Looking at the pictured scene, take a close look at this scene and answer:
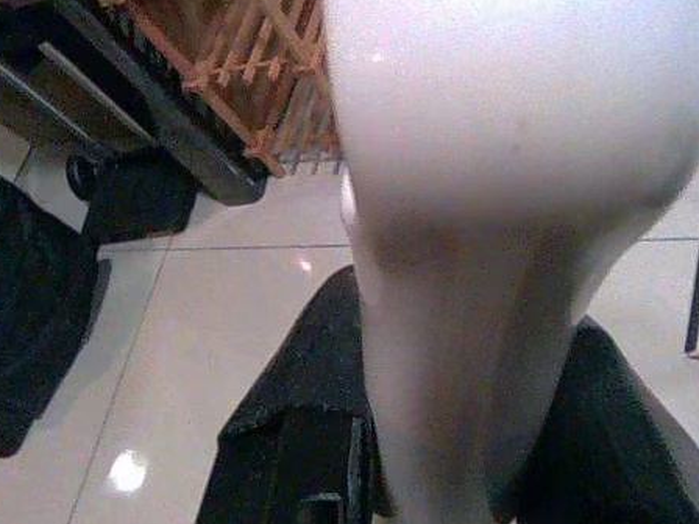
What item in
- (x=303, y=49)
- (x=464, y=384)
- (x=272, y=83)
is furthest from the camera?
(x=272, y=83)

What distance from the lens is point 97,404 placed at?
1.11 meters

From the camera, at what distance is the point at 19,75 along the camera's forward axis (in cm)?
107.5

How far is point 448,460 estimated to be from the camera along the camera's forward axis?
0.06 metres

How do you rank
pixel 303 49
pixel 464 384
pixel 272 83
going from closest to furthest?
pixel 464 384, pixel 303 49, pixel 272 83

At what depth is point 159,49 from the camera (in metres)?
0.90

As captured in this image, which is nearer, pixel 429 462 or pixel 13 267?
pixel 429 462

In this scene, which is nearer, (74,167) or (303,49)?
(303,49)

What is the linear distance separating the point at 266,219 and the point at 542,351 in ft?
3.56

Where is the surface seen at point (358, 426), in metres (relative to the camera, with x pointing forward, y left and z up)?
(0.063, -0.001, -0.016)

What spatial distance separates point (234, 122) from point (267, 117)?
8.4 cm

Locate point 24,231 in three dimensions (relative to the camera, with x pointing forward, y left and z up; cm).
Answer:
(114.0, 57.2, 5.4)

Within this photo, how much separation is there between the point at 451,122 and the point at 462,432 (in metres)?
0.03

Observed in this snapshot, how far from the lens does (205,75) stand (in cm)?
94.8

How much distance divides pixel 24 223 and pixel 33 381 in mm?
277

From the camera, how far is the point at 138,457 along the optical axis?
1025mm

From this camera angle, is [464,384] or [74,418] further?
[74,418]

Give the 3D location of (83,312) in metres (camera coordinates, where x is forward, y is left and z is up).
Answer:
(1.193, 0.490, -0.093)

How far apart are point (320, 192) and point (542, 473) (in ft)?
3.41

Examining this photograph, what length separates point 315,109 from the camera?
110.2 centimetres

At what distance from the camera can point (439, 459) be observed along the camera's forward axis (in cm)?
6.4

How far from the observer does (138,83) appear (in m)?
0.92

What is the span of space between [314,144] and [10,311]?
1.950 ft
